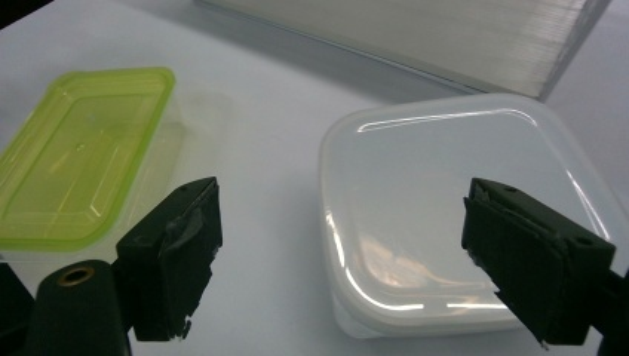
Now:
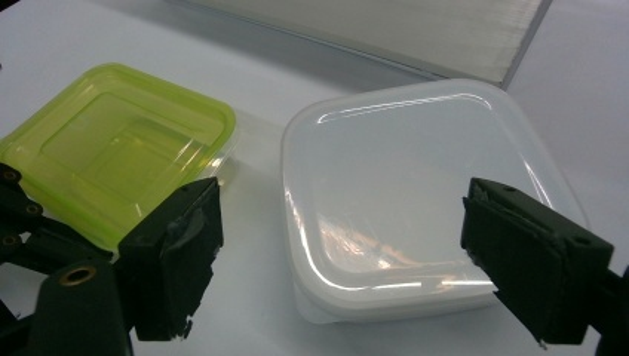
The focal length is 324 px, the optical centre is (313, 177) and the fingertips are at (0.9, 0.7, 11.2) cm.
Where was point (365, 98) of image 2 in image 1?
[405, 109]
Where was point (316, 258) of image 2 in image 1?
[357, 271]
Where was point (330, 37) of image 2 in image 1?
[361, 46]
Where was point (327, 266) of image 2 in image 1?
[369, 279]
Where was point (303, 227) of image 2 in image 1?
[342, 238]
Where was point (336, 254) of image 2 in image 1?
[377, 267]
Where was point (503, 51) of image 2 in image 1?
[539, 65]
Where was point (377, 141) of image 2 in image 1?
[418, 154]
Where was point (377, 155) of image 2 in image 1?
[418, 167]
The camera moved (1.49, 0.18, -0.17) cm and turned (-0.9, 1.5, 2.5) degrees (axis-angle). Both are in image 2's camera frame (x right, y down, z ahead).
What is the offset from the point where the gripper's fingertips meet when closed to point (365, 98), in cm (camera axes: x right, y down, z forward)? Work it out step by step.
Match in image 1: (405, 109)
Lens distortion: small
Corrected for the turn = (405, 109) rotated by (0.9, -1.5, -2.5) degrees = (393, 100)
Disparity in x = 393 - 365 = 28 px
Pixels from centre = 393 - 313 = 80 px
Depth = (focal length × move right - pixels from centre × move ahead) / disparity = (324 × 1.49 - 80 × (-0.17)) / 28 = (482.76 - (-13.6)) / 28 = 496.36 / 28 = 17.7 cm
Right of the camera = (x - centre x) × depth / focal length = (365 - 313) × 17.7 / 324 = 2.8 cm
Down from the camera = (y - centre y) × depth / focal length = (98 - 177) × 17.7 / 324 = -4.3 cm
Offset = (right, down, depth) - fingertips = (2.8, -4.3, 17.7) - (0.9, 0.7, 11.2) = (1.9, -5.0, 6.5) cm
Between the fingers? no
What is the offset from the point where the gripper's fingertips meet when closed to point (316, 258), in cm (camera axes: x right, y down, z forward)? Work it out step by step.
Match in image 1: (357, 271)
Lens distortion: small
Corrected for the turn = (357, 271) rotated by (0.9, -1.5, -2.5) degrees = (352, 263)
Disparity in x = 352 - 316 = 36 px
Pixels from centre = 352 - 313 = 39 px
Depth = (focal length × move right - pixels from centre × move ahead) / disparity = (324 × 1.49 - 39 × (-0.17)) / 36 = (482.76 - (-6.63)) / 36 = 489.39 / 36 = 13.6 cm
Right of the camera = (x - centre x) × depth / focal length = (316 - 313) × 13.6 / 324 = 0.1 cm
Down from the camera = (y - centre y) × depth / focal length = (258 - 177) × 13.6 / 324 = 3.4 cm
Offset = (right, down, depth) - fingertips = (0.1, 3.4, 13.6) - (0.9, 0.7, 11.2) = (-0.8, 2.7, 2.4) cm
Between the fingers? no
